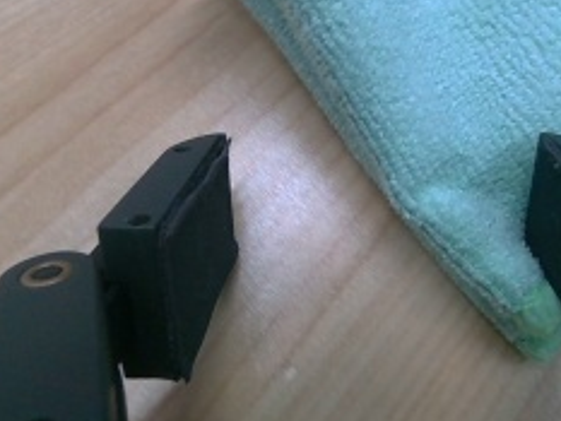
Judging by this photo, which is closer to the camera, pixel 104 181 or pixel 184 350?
pixel 184 350

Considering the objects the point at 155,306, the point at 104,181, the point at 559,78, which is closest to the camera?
the point at 155,306

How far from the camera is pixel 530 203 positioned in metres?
0.09

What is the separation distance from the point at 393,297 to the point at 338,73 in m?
0.05

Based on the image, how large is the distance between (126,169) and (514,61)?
82 mm

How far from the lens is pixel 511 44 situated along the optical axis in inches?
3.74

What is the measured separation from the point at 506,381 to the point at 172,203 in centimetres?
7.2

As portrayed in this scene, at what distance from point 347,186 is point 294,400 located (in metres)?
0.04

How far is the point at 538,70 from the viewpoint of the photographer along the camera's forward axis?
0.09 m

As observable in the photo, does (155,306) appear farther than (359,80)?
No

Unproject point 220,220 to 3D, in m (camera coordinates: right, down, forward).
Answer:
(-0.010, 0.002, 0.090)

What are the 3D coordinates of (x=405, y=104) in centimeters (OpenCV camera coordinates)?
(2.3, -2.0, 9.4)

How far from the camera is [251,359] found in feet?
0.33

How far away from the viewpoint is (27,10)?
12.9 centimetres

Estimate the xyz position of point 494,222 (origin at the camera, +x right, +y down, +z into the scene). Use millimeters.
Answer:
(39, 2, 92)

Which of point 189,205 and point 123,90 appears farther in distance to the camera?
point 123,90

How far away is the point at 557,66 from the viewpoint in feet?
0.31

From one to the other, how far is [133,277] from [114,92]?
64 millimetres

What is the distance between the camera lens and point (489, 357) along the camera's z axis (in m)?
0.10

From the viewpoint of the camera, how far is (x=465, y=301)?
0.10 metres

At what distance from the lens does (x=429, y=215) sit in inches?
3.64

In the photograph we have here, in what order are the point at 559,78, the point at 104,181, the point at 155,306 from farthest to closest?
1. the point at 104,181
2. the point at 559,78
3. the point at 155,306

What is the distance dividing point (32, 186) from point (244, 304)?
0.05 metres
